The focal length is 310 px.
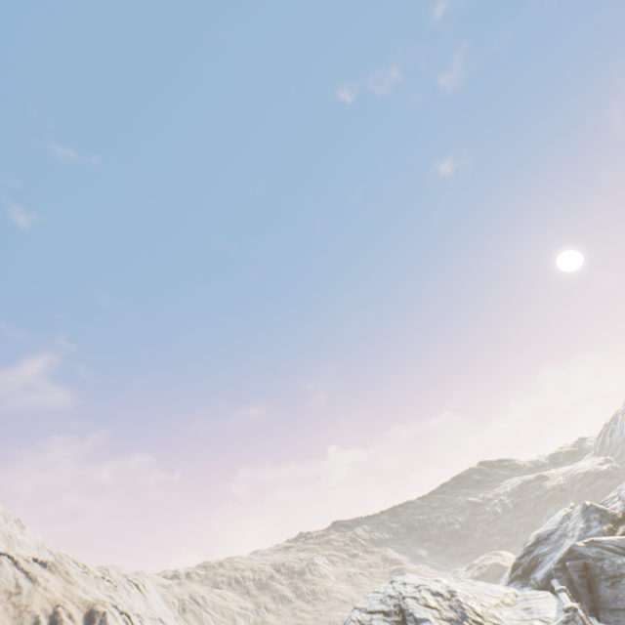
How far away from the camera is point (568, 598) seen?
20703mm

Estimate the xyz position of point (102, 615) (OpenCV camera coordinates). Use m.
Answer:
(-22.08, 31.81, 32.78)

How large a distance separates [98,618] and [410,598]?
32426mm

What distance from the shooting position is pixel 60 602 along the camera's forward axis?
34188 millimetres

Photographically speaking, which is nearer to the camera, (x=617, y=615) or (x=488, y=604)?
(x=617, y=615)

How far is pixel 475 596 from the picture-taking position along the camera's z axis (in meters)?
25.1

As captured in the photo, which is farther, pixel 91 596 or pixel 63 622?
pixel 91 596

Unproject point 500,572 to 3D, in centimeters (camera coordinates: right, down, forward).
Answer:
(4241, 5871, 7050)

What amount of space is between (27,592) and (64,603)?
15.5 ft

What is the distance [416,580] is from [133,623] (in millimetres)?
31257

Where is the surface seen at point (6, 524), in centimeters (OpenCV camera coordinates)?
(-5104, 3541, 5209)

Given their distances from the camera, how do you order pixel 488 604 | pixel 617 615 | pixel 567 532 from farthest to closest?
pixel 567 532 > pixel 488 604 > pixel 617 615

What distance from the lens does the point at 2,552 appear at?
4091 cm

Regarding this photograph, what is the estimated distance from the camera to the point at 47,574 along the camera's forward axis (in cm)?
3897

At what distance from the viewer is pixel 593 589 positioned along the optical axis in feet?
75.1

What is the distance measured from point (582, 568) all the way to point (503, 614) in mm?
7201

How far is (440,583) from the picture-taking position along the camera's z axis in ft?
87.0

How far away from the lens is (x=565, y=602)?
749 inches

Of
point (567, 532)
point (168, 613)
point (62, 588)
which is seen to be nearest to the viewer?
point (567, 532)

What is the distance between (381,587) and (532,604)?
459 inches

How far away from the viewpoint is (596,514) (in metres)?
29.6

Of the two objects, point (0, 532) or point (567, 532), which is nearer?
point (567, 532)

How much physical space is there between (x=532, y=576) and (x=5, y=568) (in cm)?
5759
